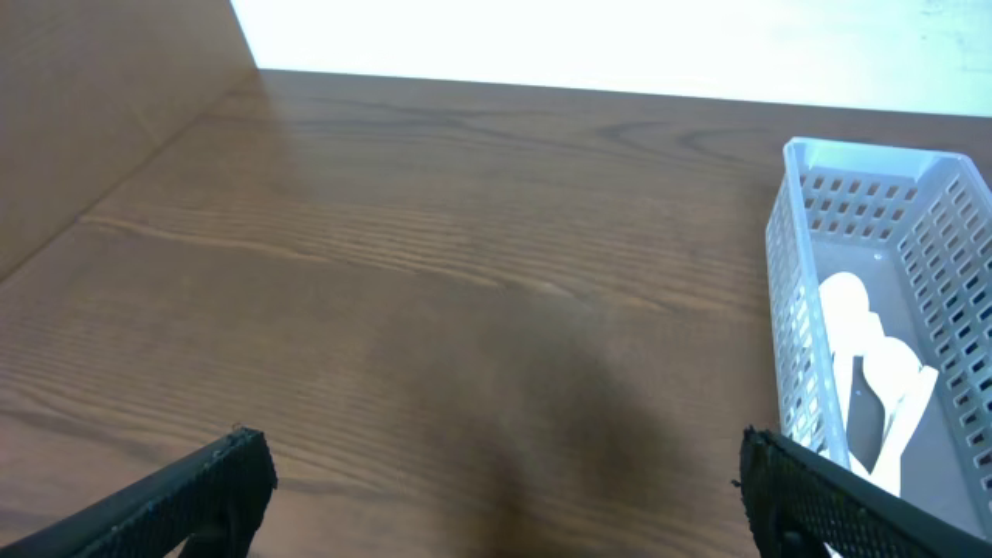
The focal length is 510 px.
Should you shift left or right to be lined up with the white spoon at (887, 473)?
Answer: right
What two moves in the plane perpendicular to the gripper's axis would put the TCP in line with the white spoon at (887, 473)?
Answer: 23.0 cm to the right, then 16.2 cm down
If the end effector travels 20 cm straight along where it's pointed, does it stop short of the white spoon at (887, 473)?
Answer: nope
